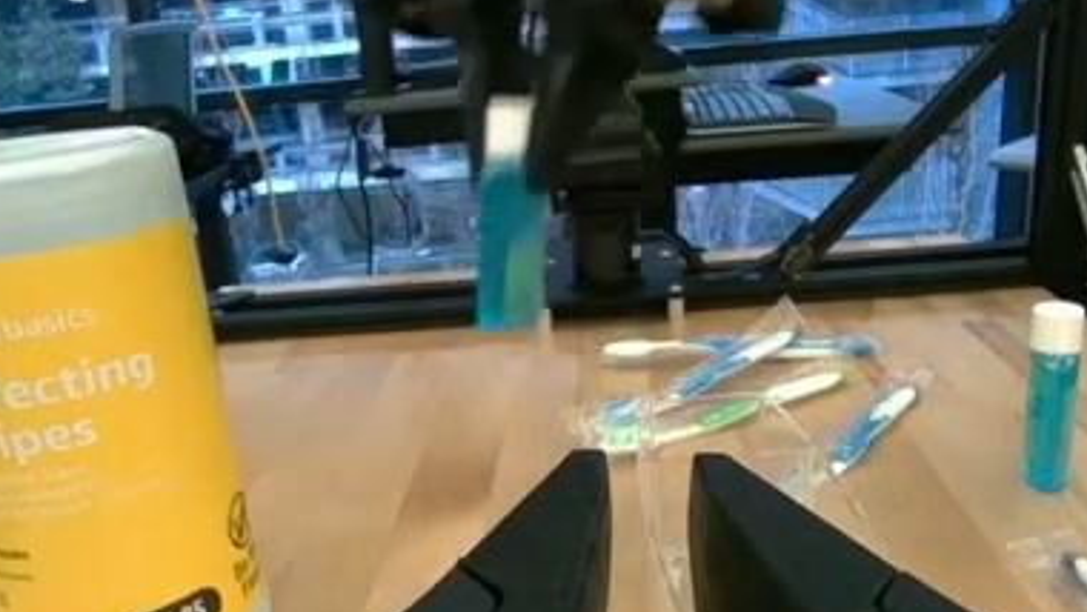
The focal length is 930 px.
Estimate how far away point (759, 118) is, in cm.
118.7
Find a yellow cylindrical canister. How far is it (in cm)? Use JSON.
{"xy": [24, 233], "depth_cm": 29.2}
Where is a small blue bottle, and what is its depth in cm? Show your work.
Pixel: (1059, 321)
Opposite edges: (1043, 490), (1060, 302)
Span in the image = sqrt((1060 - 1043)**2 + (490 - 302)**2) = 189 px
Actual span ~ 9.5 cm
Depth = focal length * actual span / span in the image = 930 * 9.5 / 189 = 46.7 cm
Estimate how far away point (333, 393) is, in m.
0.659
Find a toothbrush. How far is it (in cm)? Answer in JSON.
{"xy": [851, 450], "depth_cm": 50.7}
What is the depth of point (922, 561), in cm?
41.0
